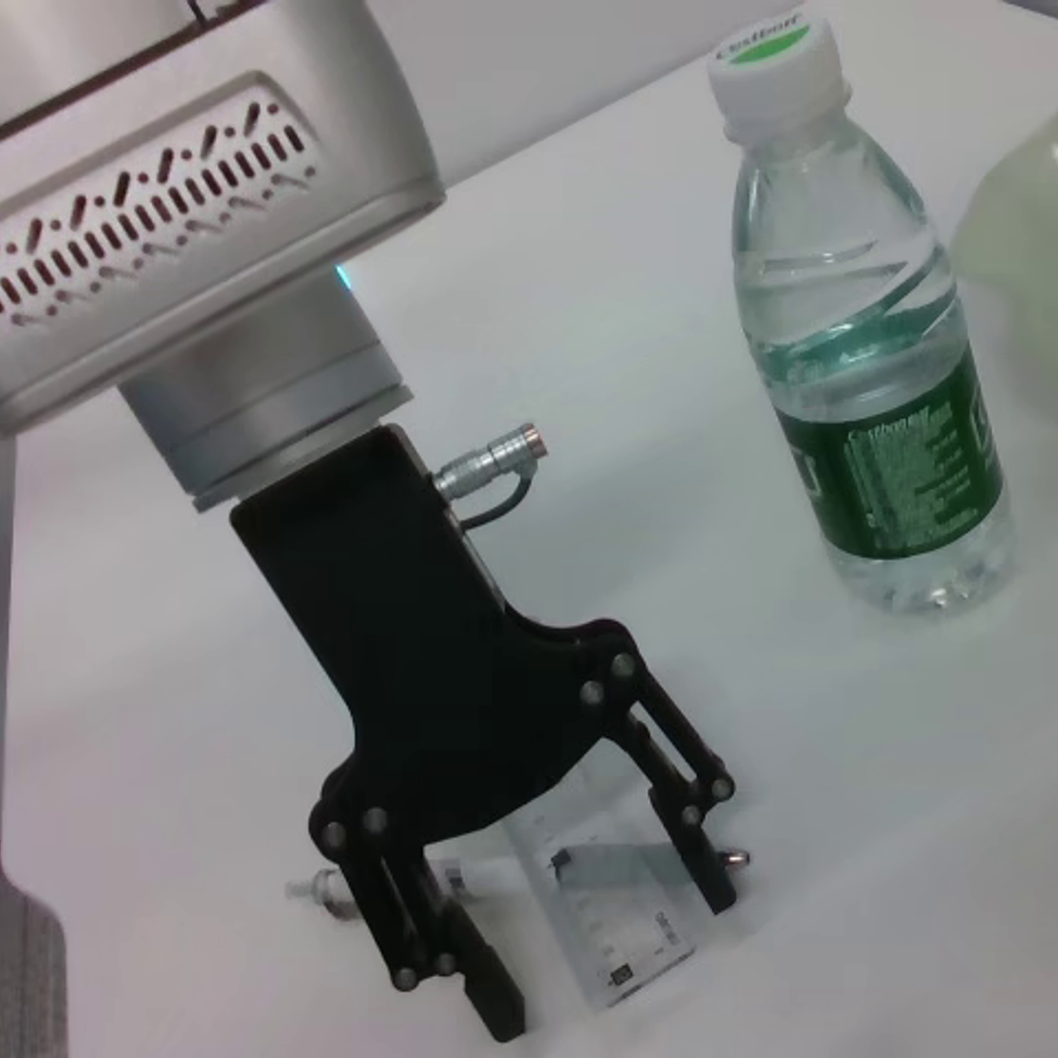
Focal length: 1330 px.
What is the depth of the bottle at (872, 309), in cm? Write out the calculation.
Physical span ~ 5.8 cm
Opposite edges: (752, 353), (953, 281)
Span in pixels = sqrt((953 - 752)**2 + (353 - 281)**2) = 214 px
Distance from the camera = focal length * physical span / span in pixels = 1330 * 5.8 / 214 = 36.0 cm
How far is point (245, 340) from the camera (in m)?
0.276
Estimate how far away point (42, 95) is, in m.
0.232
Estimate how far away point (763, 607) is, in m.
0.446
